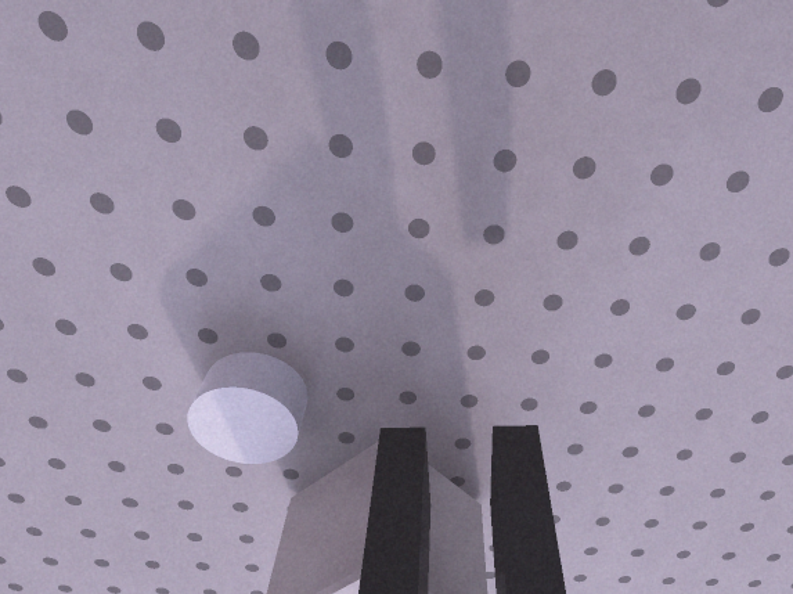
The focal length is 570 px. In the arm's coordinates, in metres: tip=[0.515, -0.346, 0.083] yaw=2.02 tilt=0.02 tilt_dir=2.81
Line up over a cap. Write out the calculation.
Cap: at (248, 409)
Going straight down, the gripper lands at: (456, 386)
Offset right in the image ≈ -0.046 m
Offset up in the image ≈ 0.006 m (measured in the arm's xy plane; from this camera angle, the point appears below the landing spot)
Image right, in the arm's axes = (cos(yaw), sin(yaw)) = (cos(2.02), sin(2.02)) = (-0.434, 0.901)
Image up, in the arm's axes = (-sin(yaw), cos(yaw)) = (-0.901, -0.434)
Move = offset right × image right + offset up × image up = -0.046 × (-0.434, 0.901) + 0.006 × (-0.901, -0.434) = (0.015, -0.044) m
Goal = tip + move = (0.515, -0.346) + (0.015, -0.044) = (0.530, -0.390) m
Length of the move = √(0.015² + (-0.044)²) = 0.046 m
Lined up to begin with (within 0.02 m)? 0.046 ≥ 0.02, so no
